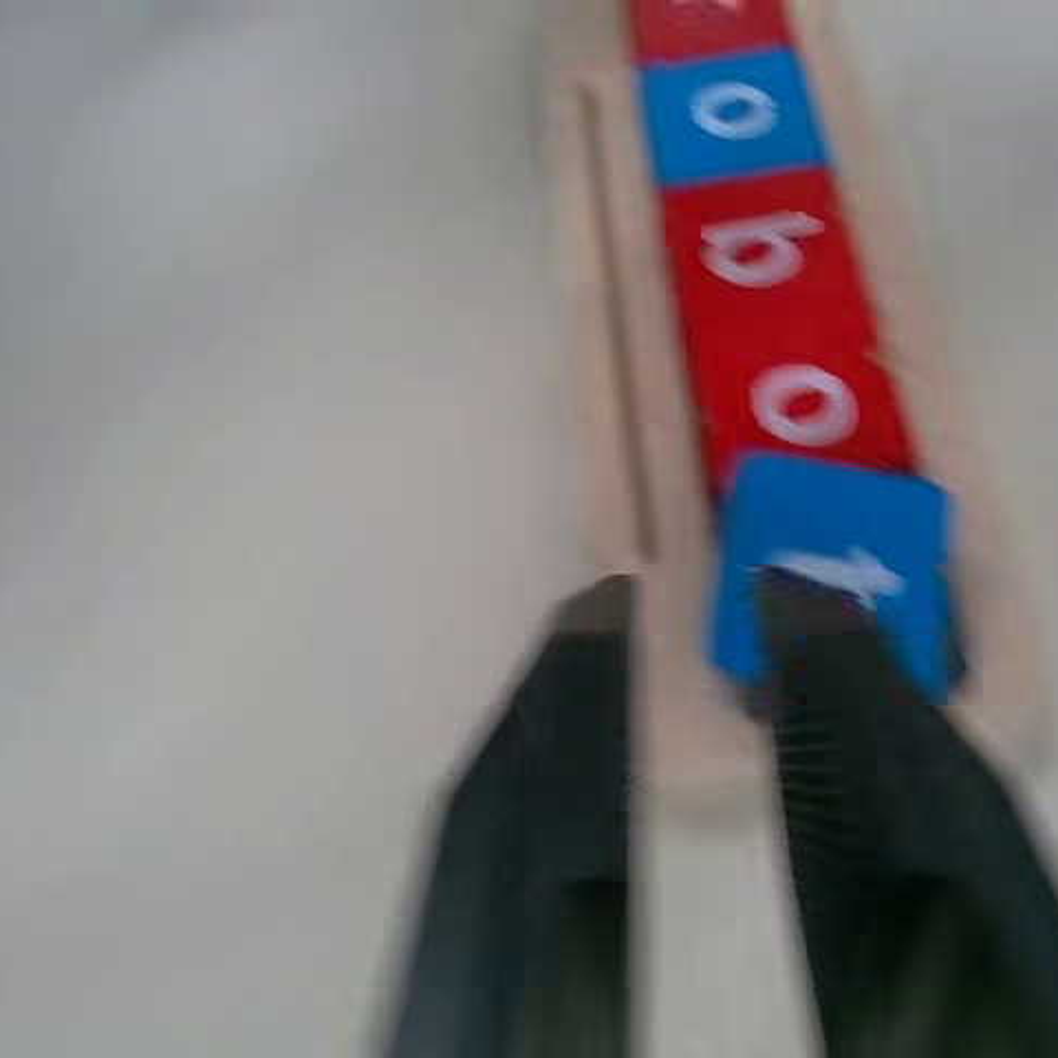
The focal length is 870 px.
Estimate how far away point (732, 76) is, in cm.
15.4
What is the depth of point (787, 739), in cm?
7.7
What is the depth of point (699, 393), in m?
0.129
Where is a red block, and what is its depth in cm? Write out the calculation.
Location: (682, 38)
Edge pixels: (633, 31), (787, 31)
Span in pixels = 787 - 633 = 154 px
Physical span ≈ 2.9 cm
Distance = focal length * physical span / span in pixels = 870 * 2.9 / 154 = 16.4 cm
